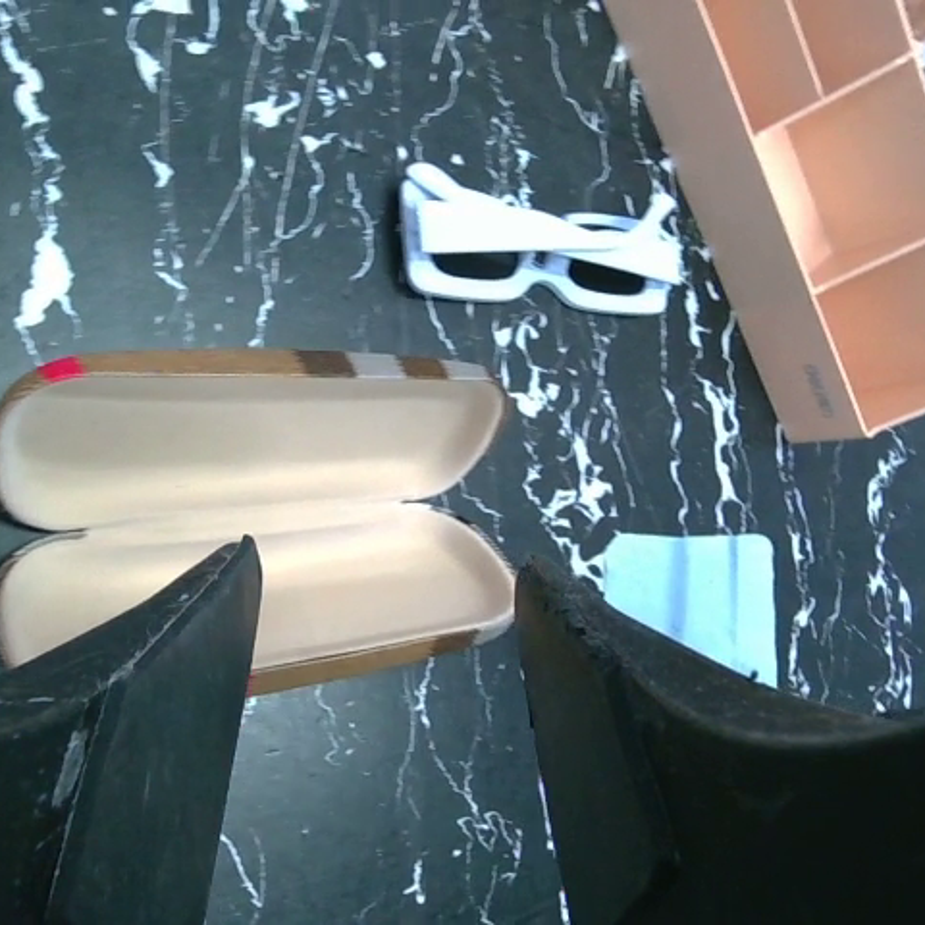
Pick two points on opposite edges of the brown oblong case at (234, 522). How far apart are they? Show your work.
Real span ≈ 14.5 cm
Edge pixels: (22, 522), (459, 522)
Span in pixels = 459 - 22 = 437 px
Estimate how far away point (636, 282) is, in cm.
35.0
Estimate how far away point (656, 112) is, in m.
0.37
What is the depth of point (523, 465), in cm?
31.7
